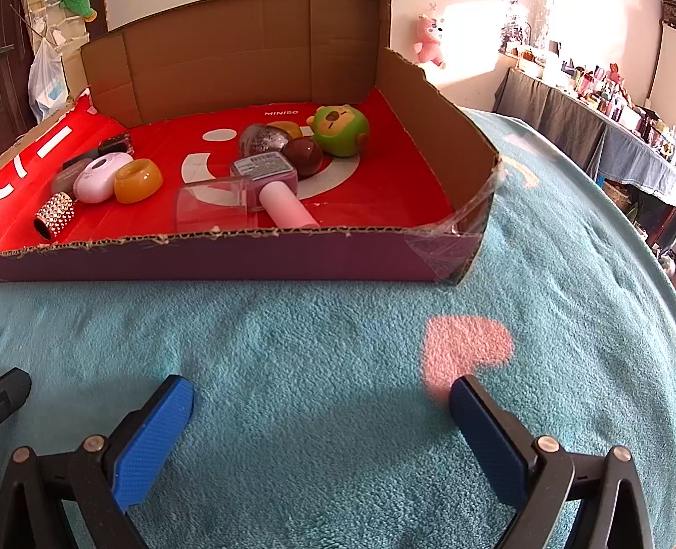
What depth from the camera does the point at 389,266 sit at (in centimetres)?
13.1

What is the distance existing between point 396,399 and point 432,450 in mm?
24

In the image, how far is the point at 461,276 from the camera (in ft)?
0.461

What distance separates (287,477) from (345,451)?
0.072 ft

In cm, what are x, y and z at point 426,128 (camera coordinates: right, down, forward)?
(5.2, -8.6, 16.2)

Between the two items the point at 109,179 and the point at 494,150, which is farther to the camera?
the point at 109,179

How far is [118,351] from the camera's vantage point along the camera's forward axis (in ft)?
0.364

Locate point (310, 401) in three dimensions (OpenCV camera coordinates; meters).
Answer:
(-0.010, 0.046, 0.107)

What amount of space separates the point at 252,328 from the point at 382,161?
0.151m

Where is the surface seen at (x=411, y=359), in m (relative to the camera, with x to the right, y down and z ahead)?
(0.030, 0.034, 0.120)

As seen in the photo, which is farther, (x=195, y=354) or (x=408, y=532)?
(x=195, y=354)

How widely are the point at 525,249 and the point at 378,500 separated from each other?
16.6 cm

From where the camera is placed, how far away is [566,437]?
93mm

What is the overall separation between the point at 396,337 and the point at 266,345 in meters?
0.054

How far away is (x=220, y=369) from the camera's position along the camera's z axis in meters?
0.111

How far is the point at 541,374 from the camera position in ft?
0.375

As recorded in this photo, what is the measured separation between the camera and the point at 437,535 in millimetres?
72

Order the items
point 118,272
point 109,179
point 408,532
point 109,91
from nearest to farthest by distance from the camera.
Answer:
1. point 408,532
2. point 118,272
3. point 109,179
4. point 109,91

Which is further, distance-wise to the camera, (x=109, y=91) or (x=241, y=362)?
(x=109, y=91)

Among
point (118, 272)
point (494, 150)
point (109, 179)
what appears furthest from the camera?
point (109, 179)

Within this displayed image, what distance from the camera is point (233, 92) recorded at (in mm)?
288

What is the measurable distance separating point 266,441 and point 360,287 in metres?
0.080

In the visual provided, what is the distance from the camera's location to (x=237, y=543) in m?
0.068
